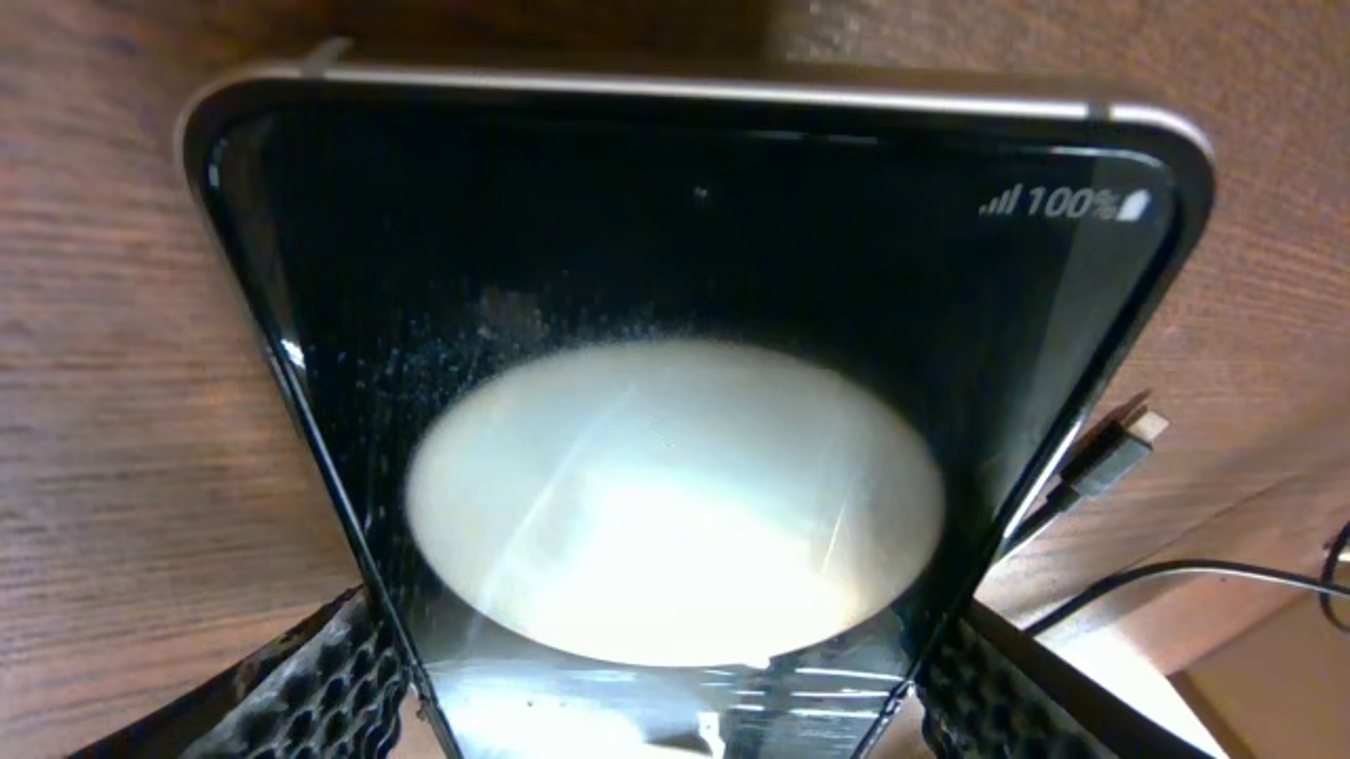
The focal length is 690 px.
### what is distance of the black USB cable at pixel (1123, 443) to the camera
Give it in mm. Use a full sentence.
Relative to the camera, the black USB cable at pixel (1123, 443) sits at a depth of 162 millimeters.

